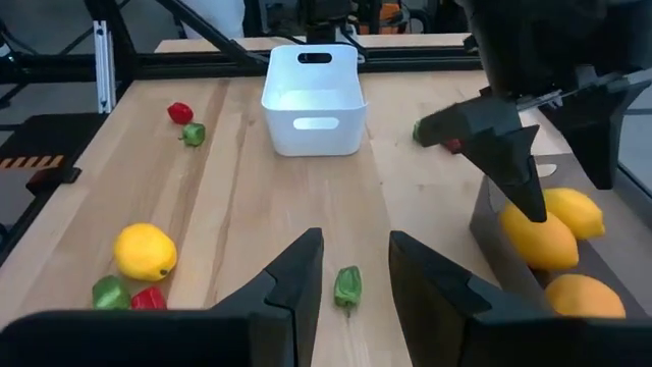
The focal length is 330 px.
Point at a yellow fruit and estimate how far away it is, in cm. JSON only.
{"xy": [144, 248], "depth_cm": 30.9}
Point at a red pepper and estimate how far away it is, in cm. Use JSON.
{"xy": [148, 300], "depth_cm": 29.5}
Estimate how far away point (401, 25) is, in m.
2.099
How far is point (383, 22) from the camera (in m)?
2.053
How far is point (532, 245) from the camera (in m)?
0.309
